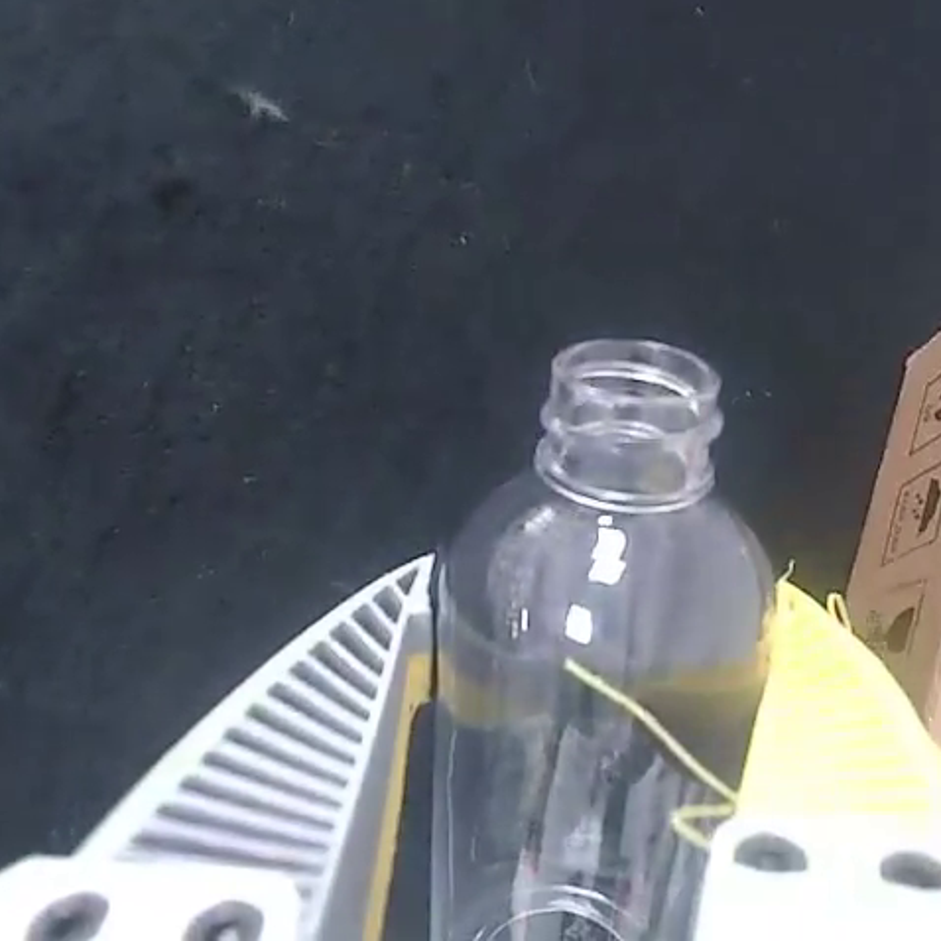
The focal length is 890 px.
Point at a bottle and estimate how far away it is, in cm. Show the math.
Pixel: (603, 562)
Opposite edges: (437, 639), (764, 644)
Size in the image = sqrt((764 - 437)^2 + (644 - 639)^2) = 327 px
Physical size: about 4.2 cm
Distance from the camera = focal length * physical size / size in the image = 890 * 4.2 / 327 = 11.4 cm
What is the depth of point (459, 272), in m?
0.237
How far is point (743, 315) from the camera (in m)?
0.251
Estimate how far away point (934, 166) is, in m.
0.287
